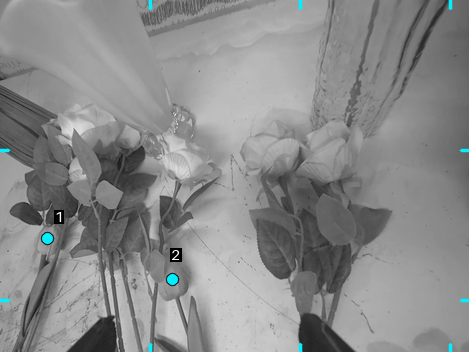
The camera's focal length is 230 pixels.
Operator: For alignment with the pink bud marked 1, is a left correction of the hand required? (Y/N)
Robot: Y.
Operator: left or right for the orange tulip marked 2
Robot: Left.
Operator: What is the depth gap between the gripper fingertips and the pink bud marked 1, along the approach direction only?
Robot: 21.4 centimeters.
